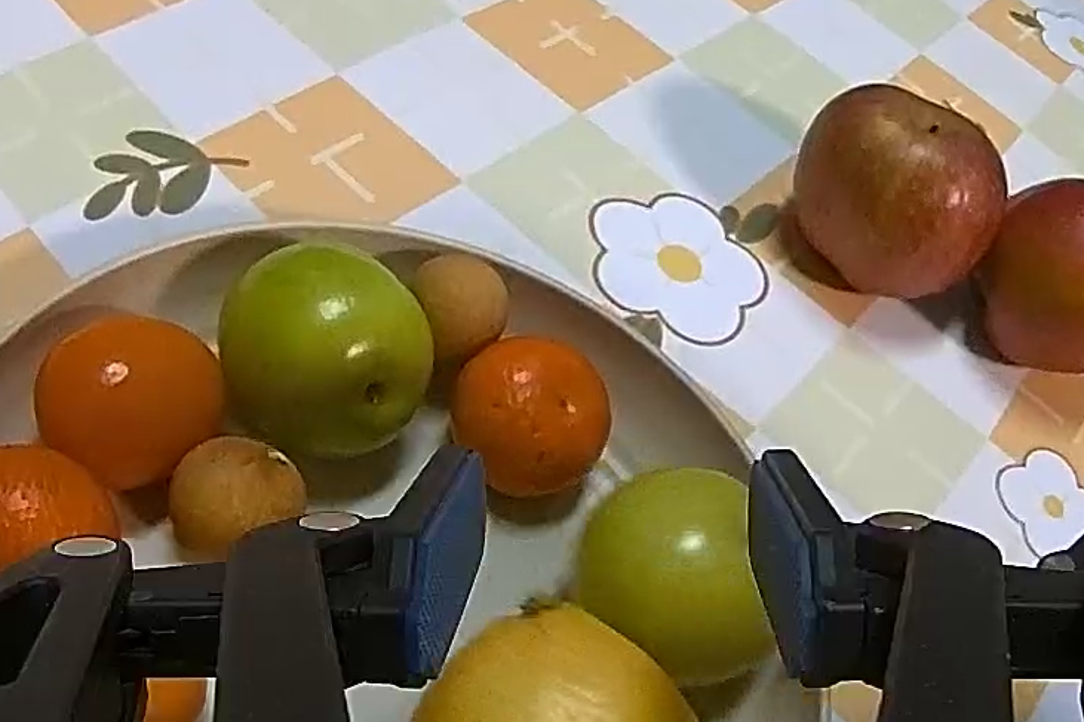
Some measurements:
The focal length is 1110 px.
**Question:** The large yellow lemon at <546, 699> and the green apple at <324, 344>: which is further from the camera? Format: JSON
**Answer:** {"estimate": "green apple"}

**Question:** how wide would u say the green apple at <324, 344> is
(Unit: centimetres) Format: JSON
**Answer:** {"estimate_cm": 4.6}

